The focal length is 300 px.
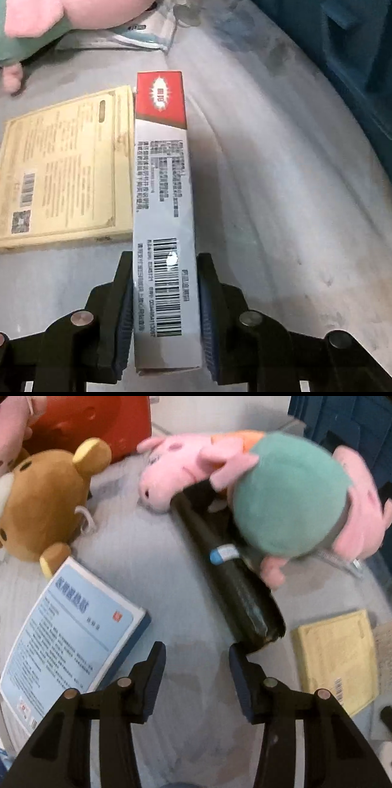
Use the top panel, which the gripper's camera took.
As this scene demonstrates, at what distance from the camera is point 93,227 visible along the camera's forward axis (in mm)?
148

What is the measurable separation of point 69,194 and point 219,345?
0.123 metres

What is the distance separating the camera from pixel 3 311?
0.465 feet

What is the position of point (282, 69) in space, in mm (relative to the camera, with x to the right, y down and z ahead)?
(61, -87, 187)

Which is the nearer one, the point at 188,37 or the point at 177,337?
the point at 177,337

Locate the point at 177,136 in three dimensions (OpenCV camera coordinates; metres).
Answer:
(-0.008, -0.025, 0.123)

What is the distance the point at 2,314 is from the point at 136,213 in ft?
0.383

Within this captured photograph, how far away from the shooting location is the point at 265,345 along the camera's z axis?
71mm

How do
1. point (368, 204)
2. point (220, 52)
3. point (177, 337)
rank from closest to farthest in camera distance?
point (177, 337) < point (368, 204) < point (220, 52)

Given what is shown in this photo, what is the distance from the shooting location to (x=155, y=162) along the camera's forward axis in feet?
0.389

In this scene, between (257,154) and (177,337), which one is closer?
(177,337)

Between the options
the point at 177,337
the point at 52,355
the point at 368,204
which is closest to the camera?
the point at 52,355

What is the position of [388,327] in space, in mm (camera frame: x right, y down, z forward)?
(100, 68, 119)

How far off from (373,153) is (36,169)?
8.15 inches

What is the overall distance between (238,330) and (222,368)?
1.4 cm

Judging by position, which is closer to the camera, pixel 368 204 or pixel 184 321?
pixel 184 321

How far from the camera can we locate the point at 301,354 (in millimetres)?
73

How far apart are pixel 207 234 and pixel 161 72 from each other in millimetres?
83

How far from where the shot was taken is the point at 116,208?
5.94 inches

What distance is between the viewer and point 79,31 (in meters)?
0.202

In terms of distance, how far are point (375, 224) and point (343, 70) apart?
9.4 centimetres

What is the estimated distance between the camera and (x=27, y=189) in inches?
6.39

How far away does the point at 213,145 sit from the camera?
170mm
